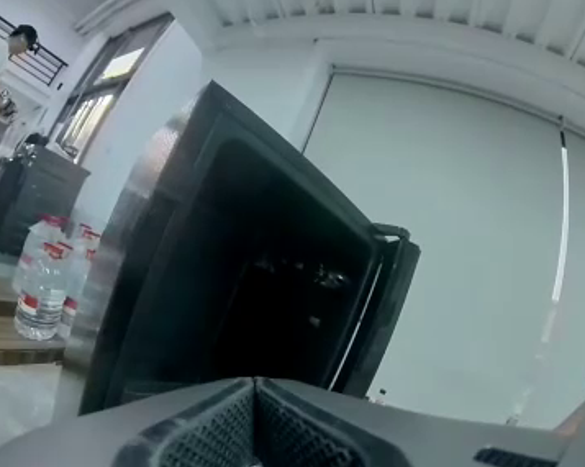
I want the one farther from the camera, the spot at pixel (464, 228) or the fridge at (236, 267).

The spot at pixel (464, 228).

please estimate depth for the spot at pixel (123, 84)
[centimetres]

Approximately 334.3 centimetres.

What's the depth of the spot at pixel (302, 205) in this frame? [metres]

Approximately 0.333 metres.

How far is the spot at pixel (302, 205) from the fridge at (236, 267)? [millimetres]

Approximately 322 millimetres.

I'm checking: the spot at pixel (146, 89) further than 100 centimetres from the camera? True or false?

True.

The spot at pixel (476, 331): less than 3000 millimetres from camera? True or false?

True.

